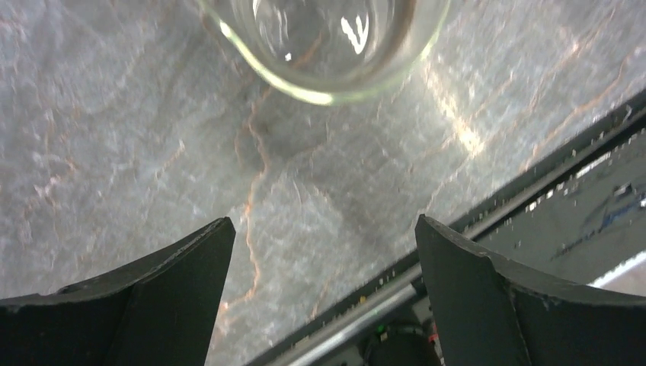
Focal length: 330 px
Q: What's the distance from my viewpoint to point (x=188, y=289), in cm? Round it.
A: 10 cm
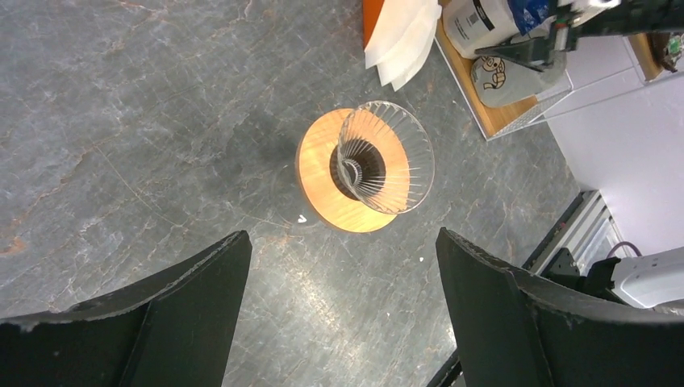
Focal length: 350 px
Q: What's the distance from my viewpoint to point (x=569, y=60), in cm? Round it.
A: 70 cm
